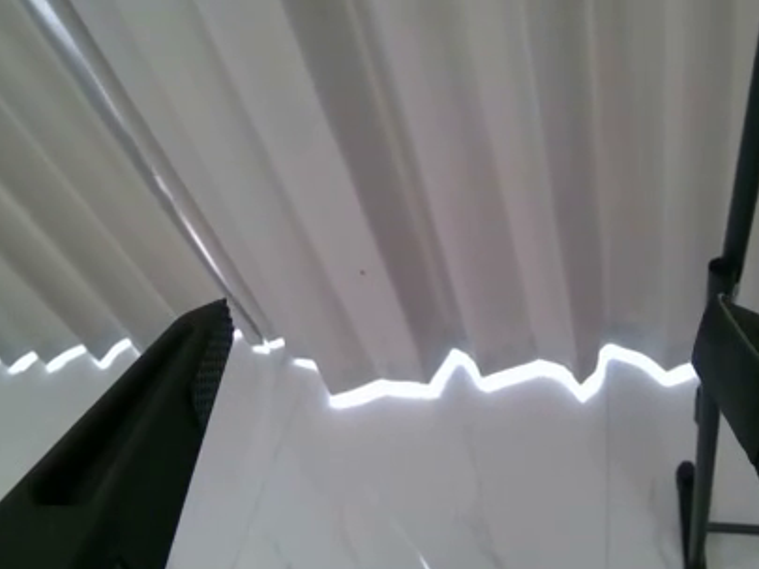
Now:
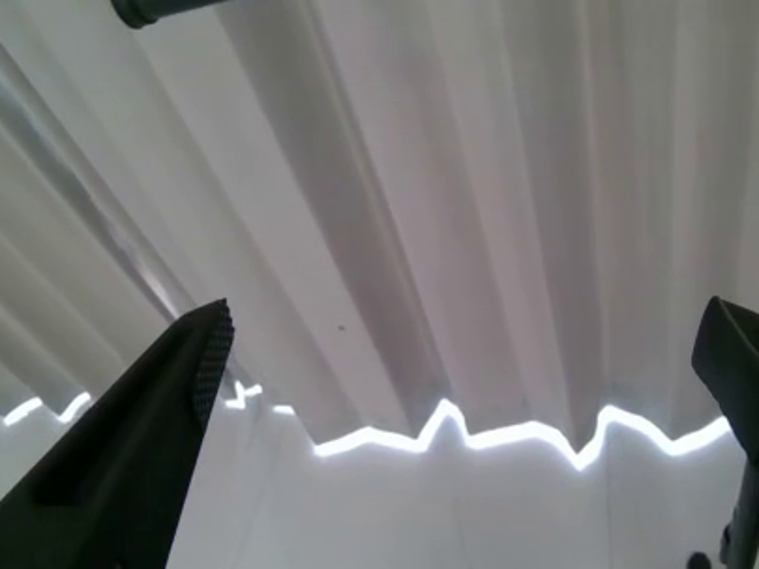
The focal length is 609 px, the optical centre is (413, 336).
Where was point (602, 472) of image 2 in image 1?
[602, 404]
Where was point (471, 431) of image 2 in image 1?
[483, 373]
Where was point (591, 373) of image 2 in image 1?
[594, 313]
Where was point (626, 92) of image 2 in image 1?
[624, 38]
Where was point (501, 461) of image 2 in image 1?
[510, 401]
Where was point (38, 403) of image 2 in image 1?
[81, 350]
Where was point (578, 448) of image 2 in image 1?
[581, 381]
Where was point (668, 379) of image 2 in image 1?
[662, 314]
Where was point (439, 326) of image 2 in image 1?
[456, 264]
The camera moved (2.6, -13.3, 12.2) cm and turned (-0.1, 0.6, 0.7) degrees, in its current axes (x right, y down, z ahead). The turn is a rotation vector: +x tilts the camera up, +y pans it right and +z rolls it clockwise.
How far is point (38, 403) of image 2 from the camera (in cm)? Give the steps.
In image 1: (81, 350)
Lens distortion: small
With the camera's turn undone = (81, 350) rotated by (0.1, -0.6, -0.7) degrees = (73, 353)
Parallax in y = 353 - 403 = -50 px
Pixels from centre = 353 - 336 = 17 px
Depth = (focal length · move down - pixels from centre · move ahead) / parallax = (609 · (-13.3) - 17 · 12.2) / (-50) = (-8099.7 - 207.4) / (-50) = -8307.1 / (-50) = 166.1 cm
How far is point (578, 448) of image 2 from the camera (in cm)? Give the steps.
In image 1: (581, 381)
Lens distortion: small
With the camera's turn undone = (581, 381) rotated by (0.1, -0.6, -0.7) degrees = (575, 378)
Parallax in y = 378 - 448 = -70 px
Pixels from centre = 378 - 336 = 42 px
Depth = (focal length · move down - pixels from centre · move ahead) / parallax = (609 · (-13.3) - 42 · 12.2) / (-70) = (-8099.7 - 512.4) / (-70) = -8612.1 / (-70) = 123.0 cm
